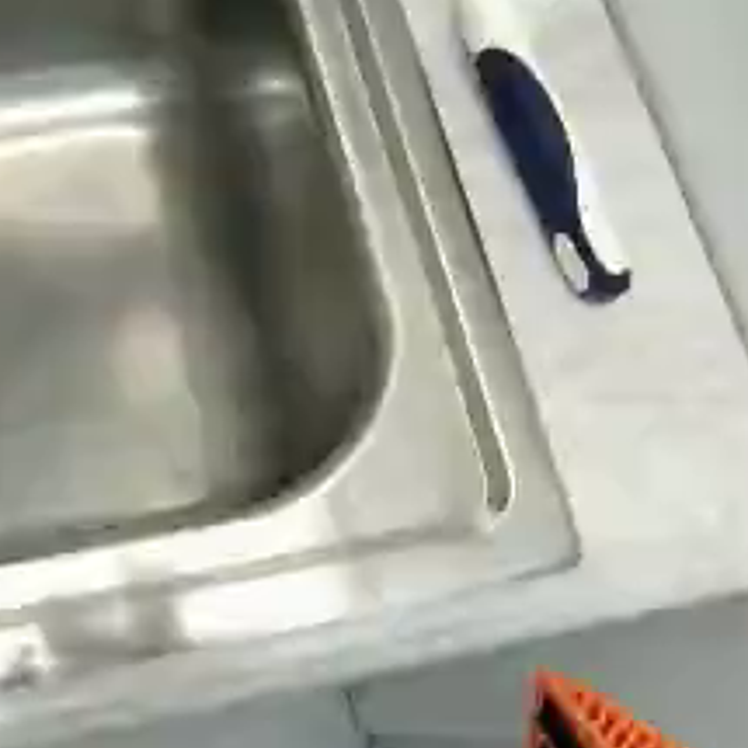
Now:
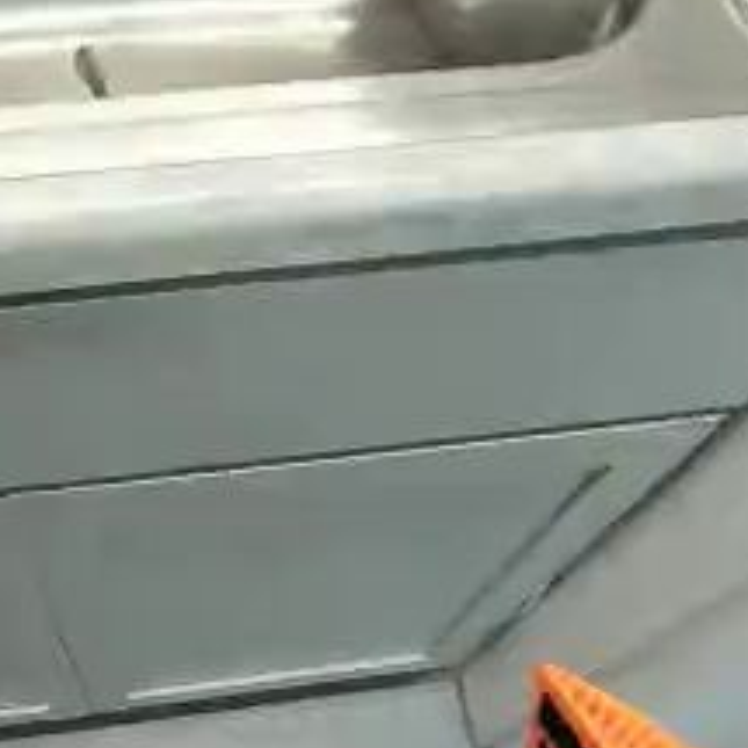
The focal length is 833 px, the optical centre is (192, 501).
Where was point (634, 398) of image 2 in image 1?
hidden
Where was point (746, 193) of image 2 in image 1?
[456, 651]
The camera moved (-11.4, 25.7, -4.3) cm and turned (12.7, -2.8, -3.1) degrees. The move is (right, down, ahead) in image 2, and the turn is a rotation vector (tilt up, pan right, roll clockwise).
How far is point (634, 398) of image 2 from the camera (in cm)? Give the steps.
In image 1: hidden, so can't triangulate
Estimated depth ≈ 47.9 cm
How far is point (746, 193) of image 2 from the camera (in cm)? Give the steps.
In image 1: (456, 651)
Lens distortion: small
Corrected for the turn = (456, 651) rotated by (-12.7, 2.8, 3.1) degrees = (508, 875)
Shift in y = 875 - 193 = 682 px
Pixels from centre = 875 - 501 = 374 px
Depth = (focal length × move down - pixels from centre × move ahead) / shift = (833 × 25.7 - 374 × (-4.3)) / 682 = (21408.1 - (-1608.2)) / 682 = 23016.3 / 682 = 33.7 cm
